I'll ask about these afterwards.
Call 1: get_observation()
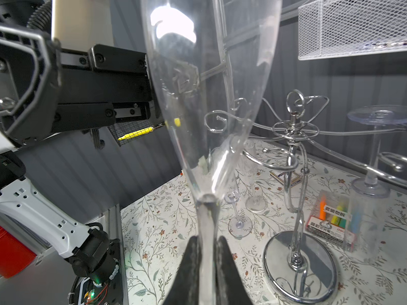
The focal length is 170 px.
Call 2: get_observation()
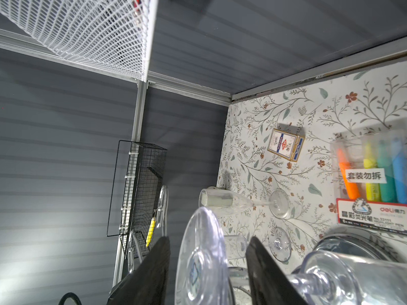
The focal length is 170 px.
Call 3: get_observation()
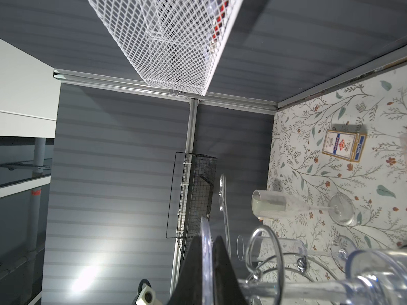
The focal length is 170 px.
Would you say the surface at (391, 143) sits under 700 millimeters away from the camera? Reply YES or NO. YES
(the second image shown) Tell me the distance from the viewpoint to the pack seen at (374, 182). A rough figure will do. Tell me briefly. Maybe 248 millimeters.
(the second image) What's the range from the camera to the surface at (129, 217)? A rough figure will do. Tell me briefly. Somewhere near 712 millimeters.
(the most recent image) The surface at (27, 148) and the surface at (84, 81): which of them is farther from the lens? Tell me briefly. Looks like the surface at (27, 148).
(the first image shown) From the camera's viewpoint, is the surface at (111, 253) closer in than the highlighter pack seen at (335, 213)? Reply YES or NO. NO
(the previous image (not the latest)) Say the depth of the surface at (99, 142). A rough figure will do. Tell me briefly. 665 millimeters or so.
